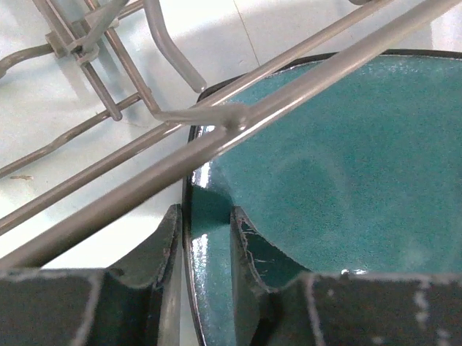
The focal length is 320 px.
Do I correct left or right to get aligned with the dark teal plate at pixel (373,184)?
right

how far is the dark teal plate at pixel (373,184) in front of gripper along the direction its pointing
about 22 mm

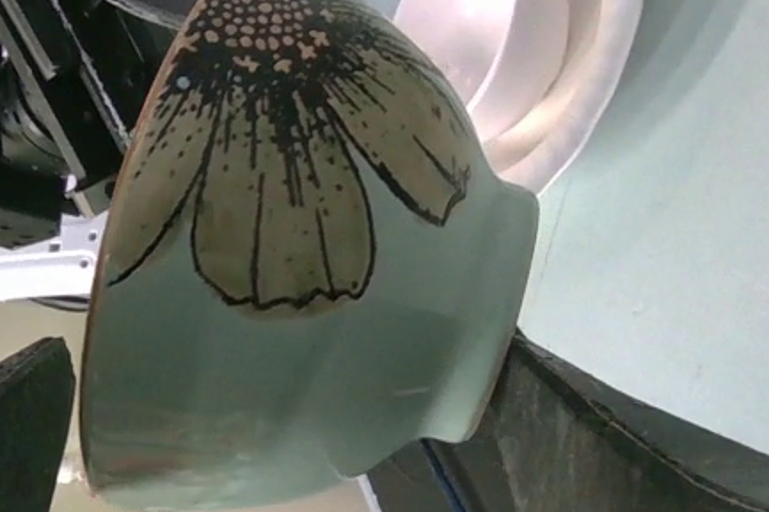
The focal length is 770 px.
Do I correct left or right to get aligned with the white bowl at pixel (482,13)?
right

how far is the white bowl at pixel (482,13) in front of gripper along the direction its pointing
about 256 mm

